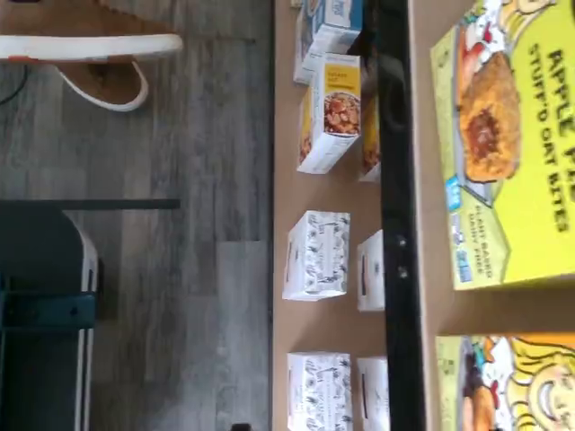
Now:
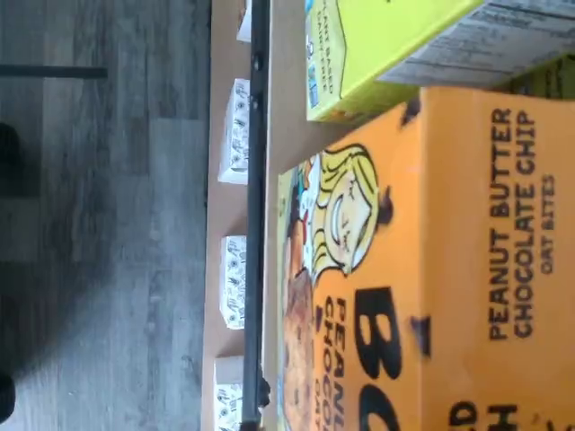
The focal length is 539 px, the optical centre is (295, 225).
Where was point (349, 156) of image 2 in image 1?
[557, 353]
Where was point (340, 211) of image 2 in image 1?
[551, 394]
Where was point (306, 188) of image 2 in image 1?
[490, 361]
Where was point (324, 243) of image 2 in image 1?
[531, 415]
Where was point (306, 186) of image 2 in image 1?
[490, 359]
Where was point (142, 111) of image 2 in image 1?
[210, 236]
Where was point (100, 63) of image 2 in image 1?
[173, 195]
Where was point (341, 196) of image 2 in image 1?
[551, 382]
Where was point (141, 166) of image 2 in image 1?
[209, 286]
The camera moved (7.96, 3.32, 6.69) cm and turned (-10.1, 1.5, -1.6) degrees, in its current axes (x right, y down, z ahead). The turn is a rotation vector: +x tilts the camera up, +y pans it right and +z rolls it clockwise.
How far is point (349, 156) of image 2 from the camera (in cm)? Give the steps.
In image 1: (557, 353)
Lens distortion: small
Without the rotation = (557, 353) rotated by (10.1, -1.5, 1.6) degrees = (531, 262)
Disparity in x = 531 - 349 = 182 px
Pixels from centre = 531 - 295 = 236 px
Depth = (focal length × move right - pixels from centre × move ahead) / disparity = (539 × 7.96 - 236 × 6.69) / 182 = (4290.44 - 1578.84) / 182 = 2711.6 / 182 = 14.9 cm
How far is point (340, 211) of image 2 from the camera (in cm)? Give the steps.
In image 1: (551, 394)
Lens distortion: small
Without the rotation = (551, 394) rotated by (10.1, -1.5, 1.6) degrees = (521, 299)
Disparity in x = 521 - 340 = 181 px
Pixels from centre = 521 - 295 = 226 px
Depth = (focal length × move right - pixels from centre × move ahead) / disparity = (539 × 7.96 - 226 × 6.69) / 181 = (4290.44 - 1511.94) / 181 = 2778.5 / 181 = 15.4 cm
